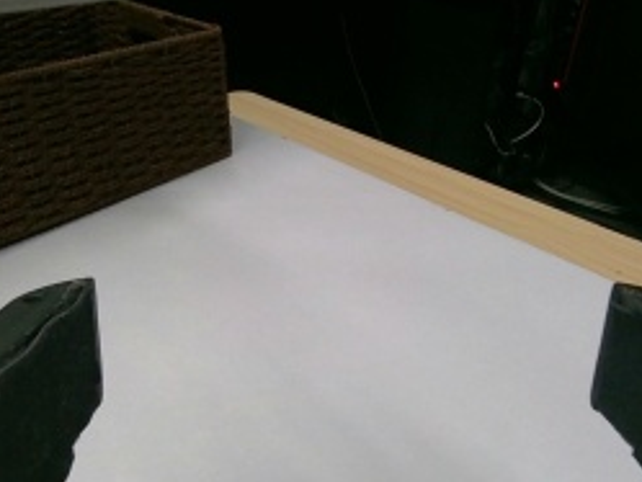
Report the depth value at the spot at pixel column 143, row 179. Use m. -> Approximately 0.480m
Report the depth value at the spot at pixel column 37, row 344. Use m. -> Approximately 0.071m
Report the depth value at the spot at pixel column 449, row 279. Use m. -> Approximately 0.393m
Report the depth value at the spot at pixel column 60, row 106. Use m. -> Approximately 0.409m
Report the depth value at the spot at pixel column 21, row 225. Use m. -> Approximately 0.419m
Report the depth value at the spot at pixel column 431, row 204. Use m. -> Approximately 0.473m
